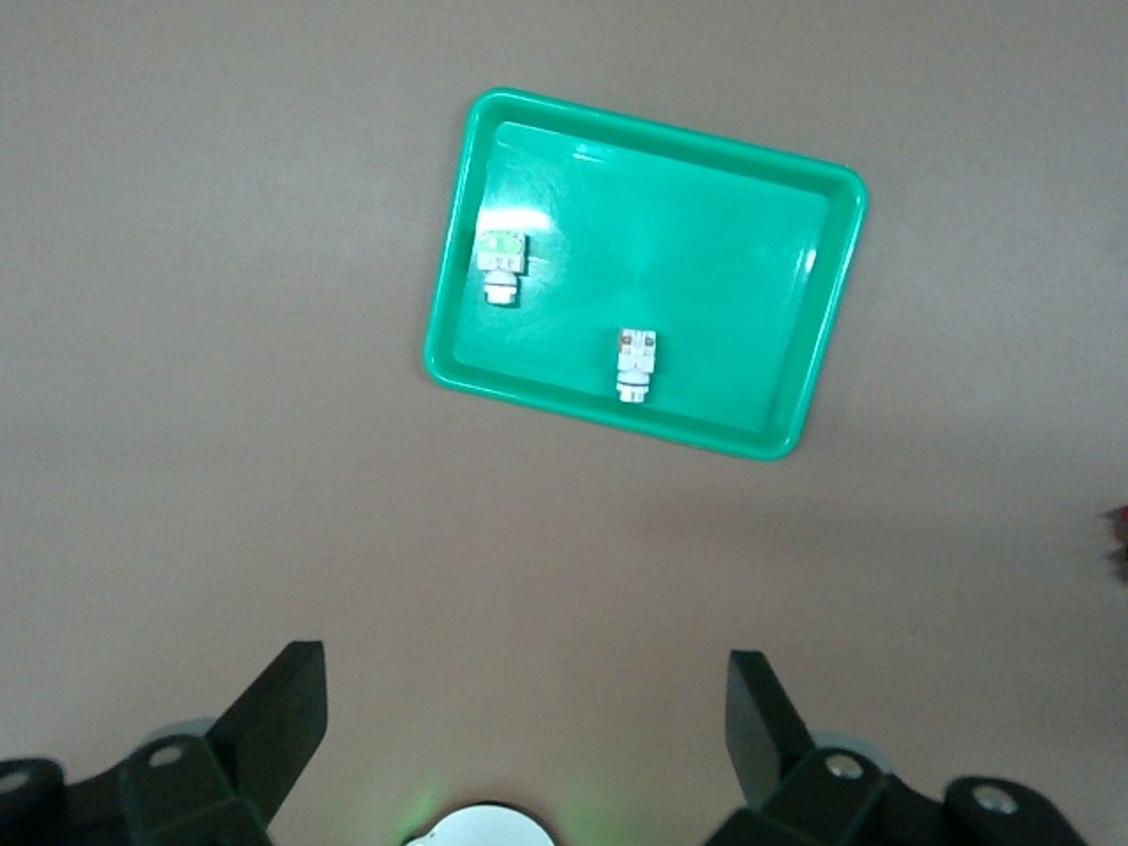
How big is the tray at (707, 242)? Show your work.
Physical span ≈ 33.3 cm
Edge pixels: (449, 231), (832, 320)
Span in the image = √((832 - 449)² + (320 - 231)²) = 393 px
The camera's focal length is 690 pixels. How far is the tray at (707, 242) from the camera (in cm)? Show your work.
Depth = focal length × physical span / span in the image = 690 × 33.3 / 393 = 58.5 cm
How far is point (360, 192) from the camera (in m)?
0.596
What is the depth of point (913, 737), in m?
0.675
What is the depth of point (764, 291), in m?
0.599
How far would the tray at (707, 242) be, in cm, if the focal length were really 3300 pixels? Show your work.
Depth = focal length × physical span / span in the image = 3300 × 33.3 / 393 = 279.6 cm
